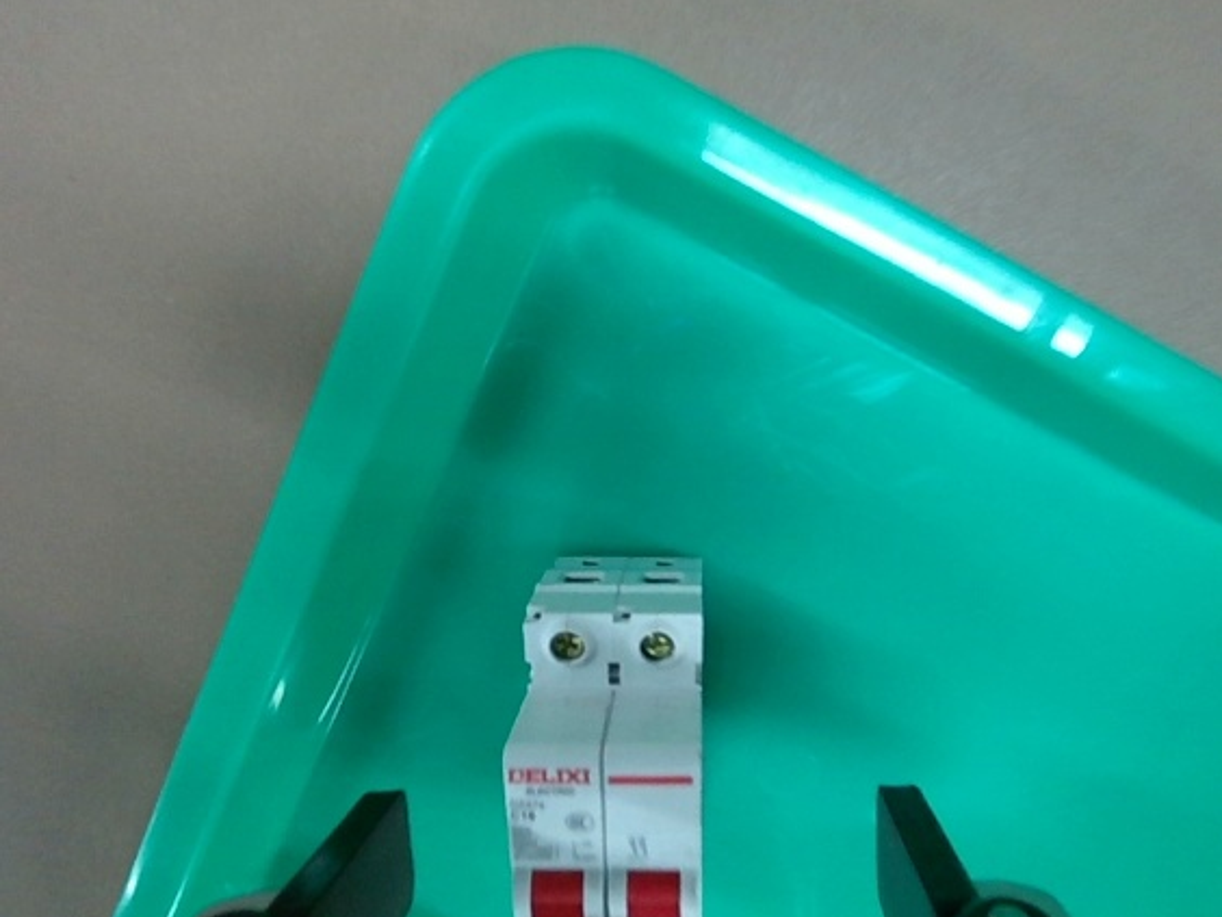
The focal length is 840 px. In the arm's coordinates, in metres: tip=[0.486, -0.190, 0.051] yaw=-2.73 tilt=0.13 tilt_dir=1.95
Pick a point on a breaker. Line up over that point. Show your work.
Breaker: pixel (612, 761)
Where the gripper would land: (643, 807)
Offset right in the picture ≈ -0.004 m
Offset up in the picture ≈ 0.018 m
Picture right, in the arm's axes = (cos(yaw), sin(yaw)) = (cos(-2.73), sin(-2.73)) = (-0.916, -0.400)
Picture up, in the arm's axes = (-sin(yaw), cos(yaw)) = (0.400, -0.916)
Move = offset right × picture right + offset up × picture up = -0.004 × (-0.916, -0.400) + 0.018 × (0.400, -0.916) = (0.011, -0.015) m
Goal = tip + move = (0.486, -0.190) + (0.011, -0.015) = (0.497, -0.205) m
Distance to move = √(0.011² + (-0.015)²) = 0.019 m
Lined up already (within 0.02 m)? 0.019 < 0.02, so yes
